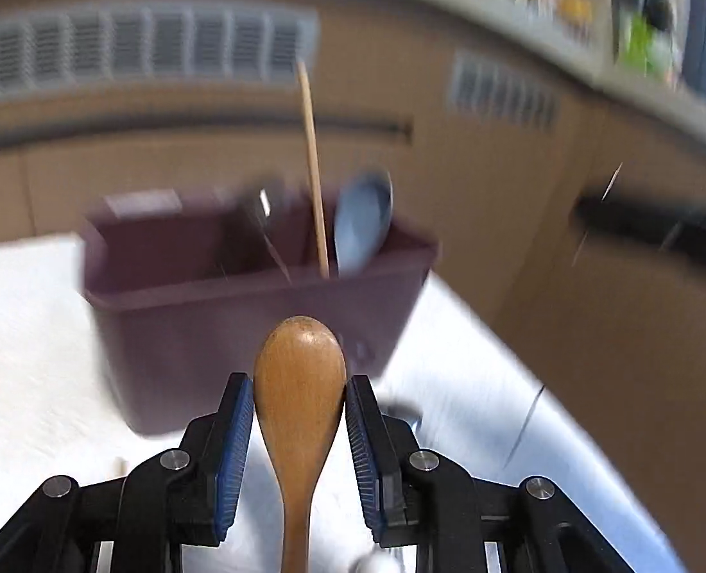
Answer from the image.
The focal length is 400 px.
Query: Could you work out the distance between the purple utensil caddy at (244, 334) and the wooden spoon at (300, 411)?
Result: 9.7 cm
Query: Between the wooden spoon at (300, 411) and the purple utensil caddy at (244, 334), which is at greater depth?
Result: The purple utensil caddy lies farther out.
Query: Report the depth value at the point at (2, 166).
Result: Looks like 26.1 cm.
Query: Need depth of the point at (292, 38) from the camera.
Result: Roughly 34.5 cm.
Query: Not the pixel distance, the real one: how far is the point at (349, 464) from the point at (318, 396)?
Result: Approximately 13.4 cm.
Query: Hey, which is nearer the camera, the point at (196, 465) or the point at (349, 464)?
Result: Looks like the point at (196, 465).
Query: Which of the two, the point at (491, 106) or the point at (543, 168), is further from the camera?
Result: The point at (543, 168) is deeper.
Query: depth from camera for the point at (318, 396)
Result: Estimated at 11.8 cm.
